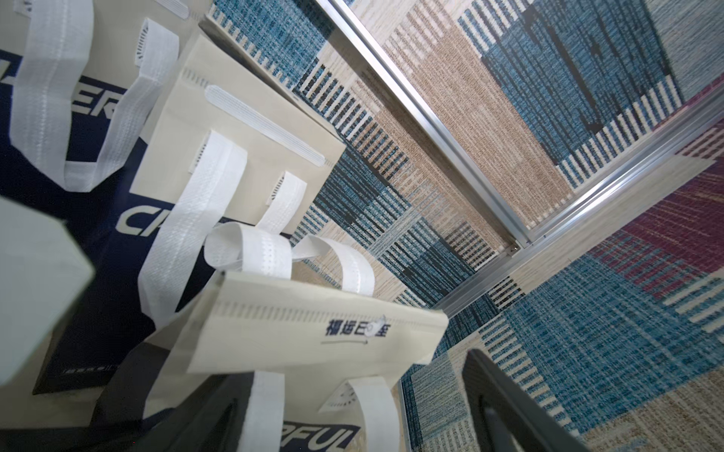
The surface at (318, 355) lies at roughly 10.2 cm from the camera.
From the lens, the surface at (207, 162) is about 14.6 cm away.
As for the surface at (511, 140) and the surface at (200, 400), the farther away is the surface at (511, 140).
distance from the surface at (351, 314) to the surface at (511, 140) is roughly 52.8 cm
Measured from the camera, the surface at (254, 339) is 8.1 cm away.
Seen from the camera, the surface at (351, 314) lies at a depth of 10.0 cm.
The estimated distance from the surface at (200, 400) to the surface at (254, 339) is 1.9 cm.
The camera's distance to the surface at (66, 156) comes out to 16.5 cm.
